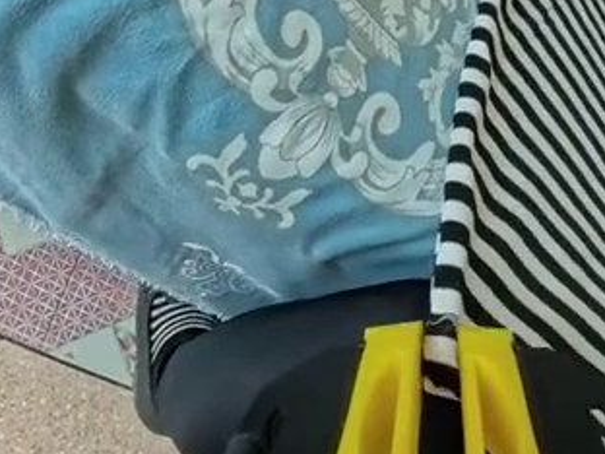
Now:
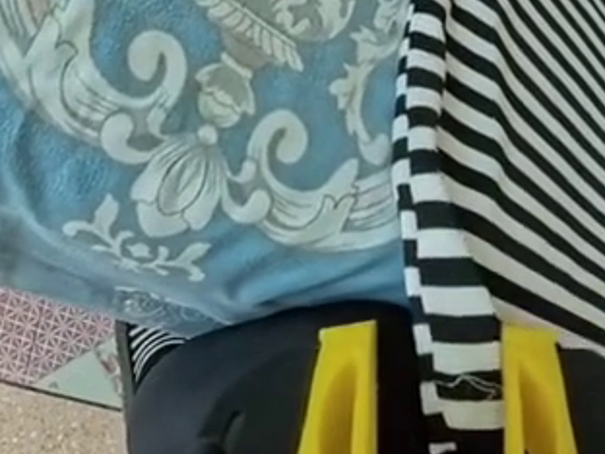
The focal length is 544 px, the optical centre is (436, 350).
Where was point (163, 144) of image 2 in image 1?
[297, 100]
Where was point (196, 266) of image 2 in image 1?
[291, 212]
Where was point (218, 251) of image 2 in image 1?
[314, 199]
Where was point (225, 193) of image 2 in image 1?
[336, 149]
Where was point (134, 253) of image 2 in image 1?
[242, 192]
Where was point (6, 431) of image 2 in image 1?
[17, 394]
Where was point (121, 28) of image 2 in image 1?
[279, 3]
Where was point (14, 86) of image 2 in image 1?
[191, 28]
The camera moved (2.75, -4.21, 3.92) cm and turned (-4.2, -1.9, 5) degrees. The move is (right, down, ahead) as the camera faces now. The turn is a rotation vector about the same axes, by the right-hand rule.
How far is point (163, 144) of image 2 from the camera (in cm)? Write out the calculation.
Match in image 1: (297, 100)
Lens distortion: too large to triangulate
Depth ≈ 14.9 cm
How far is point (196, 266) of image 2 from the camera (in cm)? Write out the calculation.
Match in image 1: (291, 212)
Lens distortion: too large to triangulate
Depth ≈ 19.4 cm
